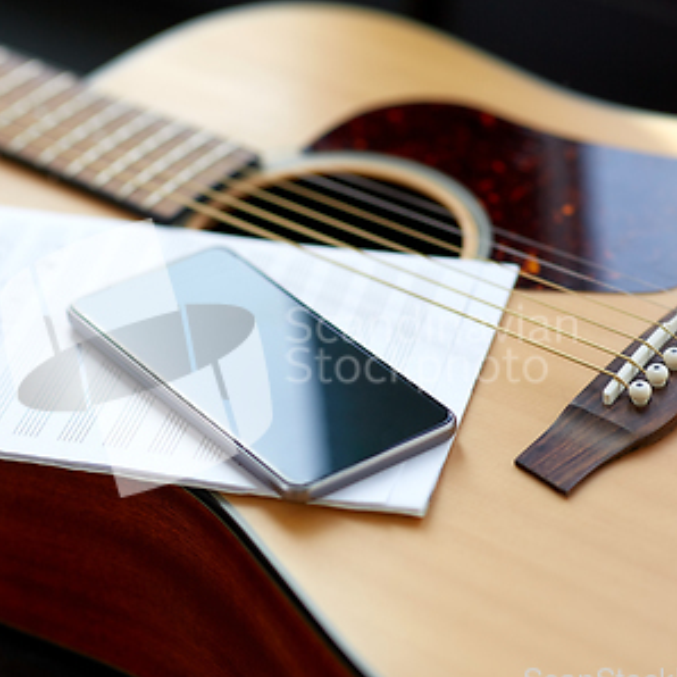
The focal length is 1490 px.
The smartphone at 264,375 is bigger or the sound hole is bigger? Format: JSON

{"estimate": "smartphone"}

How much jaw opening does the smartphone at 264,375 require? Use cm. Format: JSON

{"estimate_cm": 6.2}

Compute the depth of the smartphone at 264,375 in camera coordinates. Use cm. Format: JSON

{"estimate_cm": 56.6}

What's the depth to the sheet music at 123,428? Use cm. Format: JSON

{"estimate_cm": 55.3}

